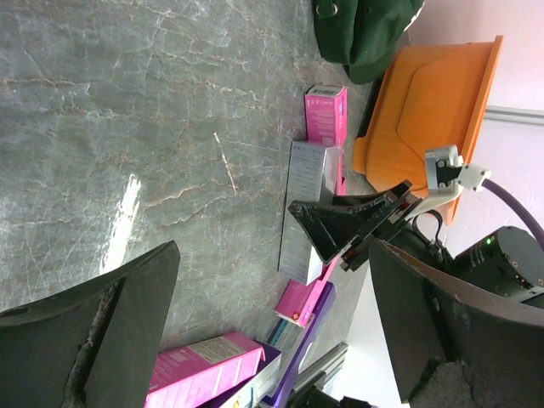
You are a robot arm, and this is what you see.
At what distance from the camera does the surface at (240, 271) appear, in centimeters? Around 35.3 cm
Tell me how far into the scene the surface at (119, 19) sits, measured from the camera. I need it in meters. Around 0.178 m
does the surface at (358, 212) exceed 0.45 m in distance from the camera Nope
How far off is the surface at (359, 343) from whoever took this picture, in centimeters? Around 95.5 cm
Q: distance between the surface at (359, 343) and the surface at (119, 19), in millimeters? Around 978 mm
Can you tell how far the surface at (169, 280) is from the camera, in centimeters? Around 13.7 cm
